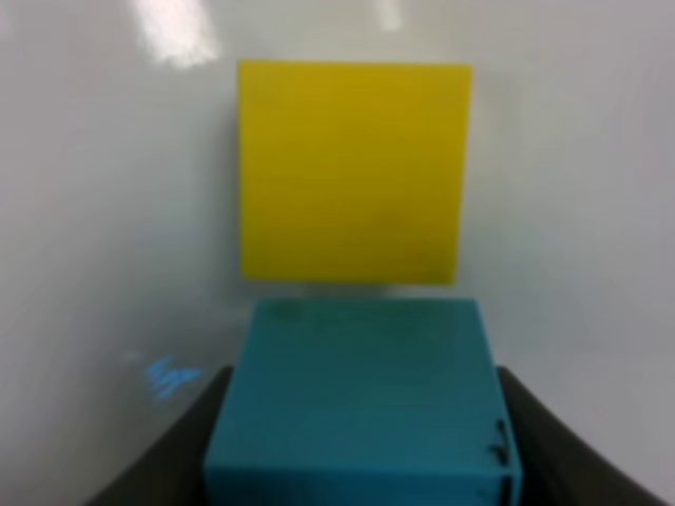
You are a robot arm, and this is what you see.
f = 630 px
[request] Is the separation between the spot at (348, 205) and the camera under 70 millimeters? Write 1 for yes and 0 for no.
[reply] 0
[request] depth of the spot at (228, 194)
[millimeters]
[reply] I'd estimate 157 millimeters.
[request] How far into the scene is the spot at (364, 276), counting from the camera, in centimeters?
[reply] Looks like 11.8 centimeters.
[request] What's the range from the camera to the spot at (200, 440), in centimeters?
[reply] Around 9.2 centimeters.
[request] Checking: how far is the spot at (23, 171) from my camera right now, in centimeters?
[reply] Somewhere near 15.8 centimeters.
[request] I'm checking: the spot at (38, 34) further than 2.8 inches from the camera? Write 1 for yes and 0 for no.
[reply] 1
